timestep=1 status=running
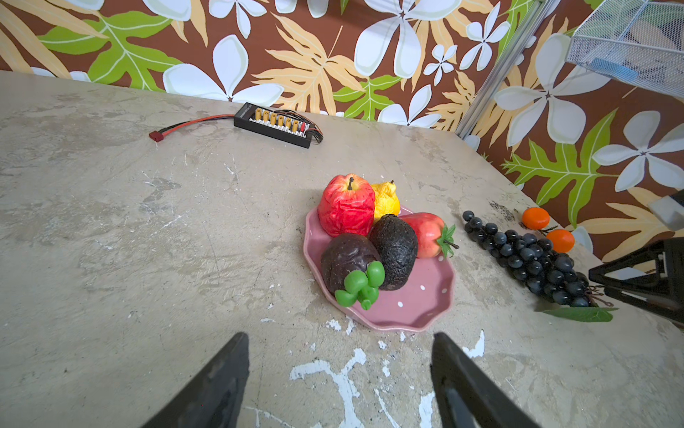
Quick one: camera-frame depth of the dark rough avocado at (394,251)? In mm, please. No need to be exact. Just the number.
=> 251
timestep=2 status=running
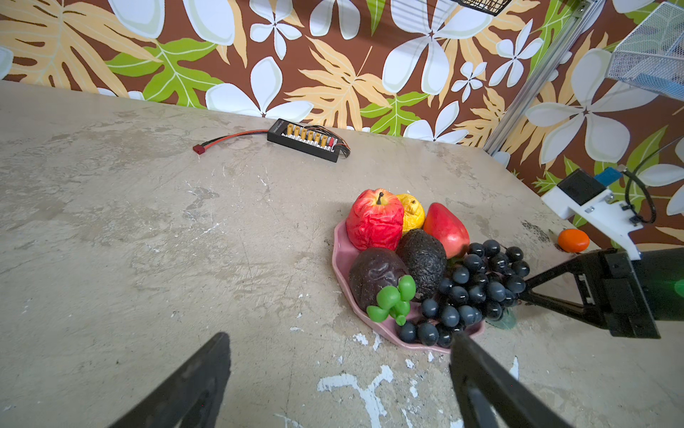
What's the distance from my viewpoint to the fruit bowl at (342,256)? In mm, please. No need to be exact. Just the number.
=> 286
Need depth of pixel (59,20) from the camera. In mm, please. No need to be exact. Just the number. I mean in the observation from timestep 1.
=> 368
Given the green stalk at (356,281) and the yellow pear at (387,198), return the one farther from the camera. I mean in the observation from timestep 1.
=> yellow pear
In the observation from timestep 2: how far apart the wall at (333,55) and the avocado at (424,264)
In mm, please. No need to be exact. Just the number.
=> 463
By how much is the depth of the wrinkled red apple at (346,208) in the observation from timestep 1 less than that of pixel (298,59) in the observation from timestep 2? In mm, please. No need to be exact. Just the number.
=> 241
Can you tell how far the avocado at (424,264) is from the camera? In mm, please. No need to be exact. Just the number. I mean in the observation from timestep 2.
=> 253
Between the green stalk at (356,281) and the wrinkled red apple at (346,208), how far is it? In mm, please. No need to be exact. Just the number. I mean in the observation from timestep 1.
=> 82
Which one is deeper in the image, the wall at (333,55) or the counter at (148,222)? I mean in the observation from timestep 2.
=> wall
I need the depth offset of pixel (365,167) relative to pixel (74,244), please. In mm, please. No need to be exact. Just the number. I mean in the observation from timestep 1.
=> 248
